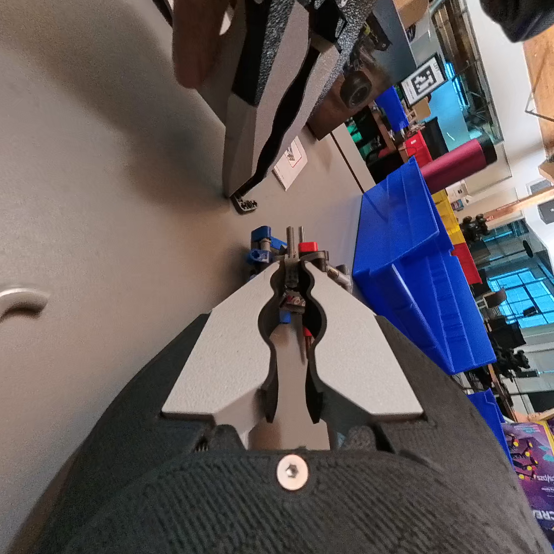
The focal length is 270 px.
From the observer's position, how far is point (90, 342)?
0.098m

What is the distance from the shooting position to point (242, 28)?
0.131 m

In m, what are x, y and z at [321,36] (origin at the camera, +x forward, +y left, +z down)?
(0.147, -0.025, -0.129)

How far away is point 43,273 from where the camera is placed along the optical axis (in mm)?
96

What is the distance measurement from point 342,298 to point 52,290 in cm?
10.3

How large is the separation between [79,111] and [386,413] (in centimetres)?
17.1

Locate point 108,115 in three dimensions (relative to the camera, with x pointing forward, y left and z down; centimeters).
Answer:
(14.0, 8.2, -7.9)

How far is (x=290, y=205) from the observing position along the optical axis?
25.8 centimetres

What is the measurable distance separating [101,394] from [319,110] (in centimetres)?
39.6

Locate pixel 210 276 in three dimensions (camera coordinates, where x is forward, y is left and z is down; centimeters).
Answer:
(15.2, 3.6, 0.0)

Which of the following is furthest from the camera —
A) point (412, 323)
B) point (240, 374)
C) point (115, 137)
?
point (412, 323)

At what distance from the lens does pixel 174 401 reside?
0.218 feet

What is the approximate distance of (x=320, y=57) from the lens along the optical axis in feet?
0.482

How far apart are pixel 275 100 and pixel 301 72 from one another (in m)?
0.028

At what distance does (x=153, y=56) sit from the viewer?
0.183 meters

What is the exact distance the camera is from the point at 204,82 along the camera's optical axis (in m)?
0.155

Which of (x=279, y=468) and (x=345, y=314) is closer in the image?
(x=279, y=468)

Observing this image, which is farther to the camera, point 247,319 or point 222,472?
point 247,319

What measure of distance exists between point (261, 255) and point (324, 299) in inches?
2.65

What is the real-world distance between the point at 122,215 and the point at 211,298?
0.184ft

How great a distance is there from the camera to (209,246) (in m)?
0.159

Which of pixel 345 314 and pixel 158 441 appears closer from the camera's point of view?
pixel 158 441

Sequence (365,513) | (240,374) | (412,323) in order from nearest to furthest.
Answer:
1. (365,513)
2. (240,374)
3. (412,323)
